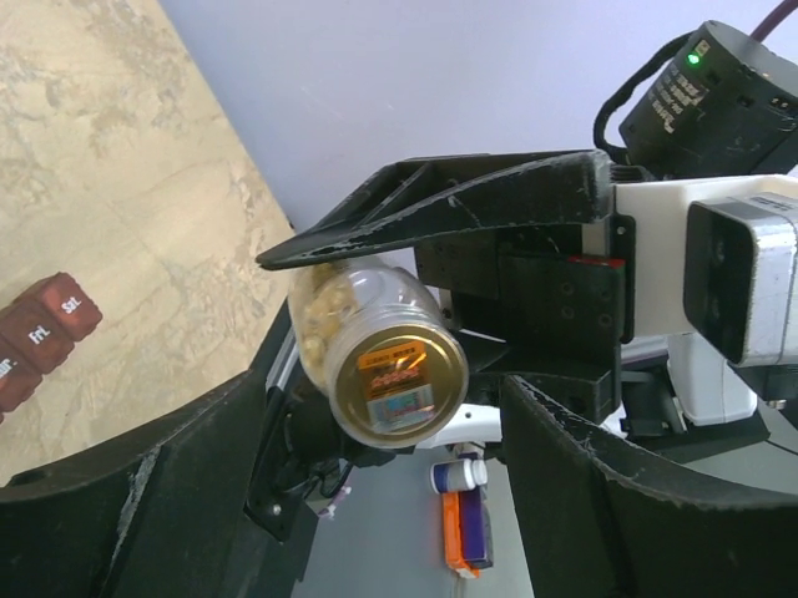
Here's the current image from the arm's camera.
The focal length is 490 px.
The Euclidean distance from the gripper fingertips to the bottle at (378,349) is 1.9 cm.
